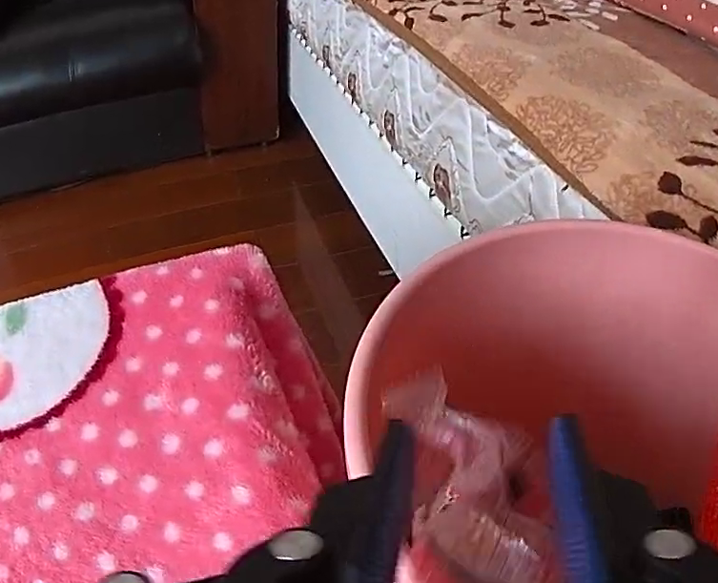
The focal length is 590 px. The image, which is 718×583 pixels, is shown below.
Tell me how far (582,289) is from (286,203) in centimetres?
96.6

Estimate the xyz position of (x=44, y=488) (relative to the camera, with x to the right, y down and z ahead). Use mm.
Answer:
(-123, 72, 191)

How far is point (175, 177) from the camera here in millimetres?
1255

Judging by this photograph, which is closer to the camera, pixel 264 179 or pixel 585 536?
pixel 585 536

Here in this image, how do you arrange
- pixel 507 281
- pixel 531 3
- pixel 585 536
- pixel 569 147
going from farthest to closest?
pixel 531 3
pixel 569 147
pixel 507 281
pixel 585 536

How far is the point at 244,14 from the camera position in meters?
1.117

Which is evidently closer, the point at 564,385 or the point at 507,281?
the point at 507,281

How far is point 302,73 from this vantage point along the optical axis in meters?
1.161

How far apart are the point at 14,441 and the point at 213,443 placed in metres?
0.089

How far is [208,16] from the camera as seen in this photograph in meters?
1.091

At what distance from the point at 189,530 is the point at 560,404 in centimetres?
20.4

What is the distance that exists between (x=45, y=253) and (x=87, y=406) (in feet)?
3.383

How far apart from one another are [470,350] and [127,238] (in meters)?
1.015

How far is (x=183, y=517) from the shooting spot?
184mm

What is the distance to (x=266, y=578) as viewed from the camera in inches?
2.94

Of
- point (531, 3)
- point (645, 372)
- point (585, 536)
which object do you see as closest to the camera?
point (585, 536)

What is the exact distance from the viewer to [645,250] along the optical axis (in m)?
0.255

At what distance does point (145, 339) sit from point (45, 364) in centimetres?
4.9

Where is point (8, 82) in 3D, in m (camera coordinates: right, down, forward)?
(-0.747, -0.410, 1.000)

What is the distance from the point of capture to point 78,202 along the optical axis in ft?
3.943

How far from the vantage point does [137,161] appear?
1238 mm

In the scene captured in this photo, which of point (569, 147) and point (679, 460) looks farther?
point (569, 147)

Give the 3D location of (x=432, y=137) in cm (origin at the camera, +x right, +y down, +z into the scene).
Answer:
(7.8, -17.1, 63.5)
